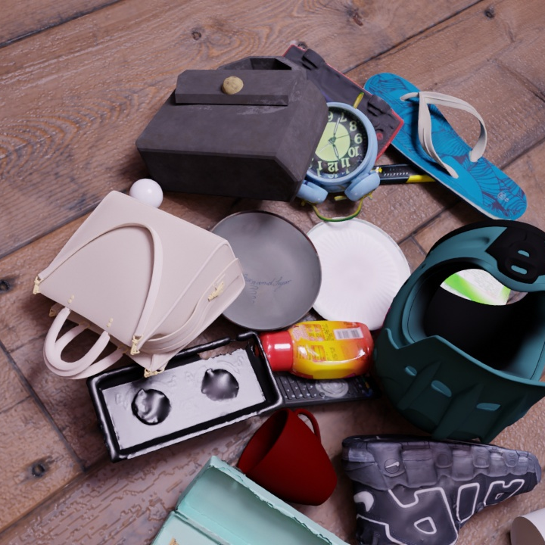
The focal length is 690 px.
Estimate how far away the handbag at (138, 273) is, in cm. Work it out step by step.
Edge pixels: (190, 222), (59, 376)
Real span: about 21.0 cm
Span in pixels = sqrt((190 - 59)^2 + (376 - 222)^2) = 202 px
Depth = focal length * real span / span in pixels = 690 * 21.0 / 202 = 71.7 cm
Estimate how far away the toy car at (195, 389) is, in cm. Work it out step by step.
Edge pixels: (100, 426), (272, 371)
Real span: about 19.1 cm
Span in pixels = sqrt((272 - 100)^2 + (426 - 371)^2) = 181 px
Depth = focal length * real span / span in pixels = 690 * 19.1 / 181 = 72.8 cm
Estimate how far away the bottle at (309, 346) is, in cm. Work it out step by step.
Edge pixels: (262, 348), (373, 348)
Real span: about 12.8 cm
Span in pixels = 373 - 262 = 111 px
Depth = focal length * real span / span in pixels = 690 * 12.8 / 111 = 79.6 cm
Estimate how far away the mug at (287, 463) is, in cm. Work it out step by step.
Edge pixels: (253, 434), (335, 488)
Real span: about 10.5 cm
Span in pixels = sqrt((335 - 253)^2 + (488 - 434)^2) = 98 px
Depth = focal length * real span / span in pixels = 690 * 10.5 / 98 = 73.9 cm
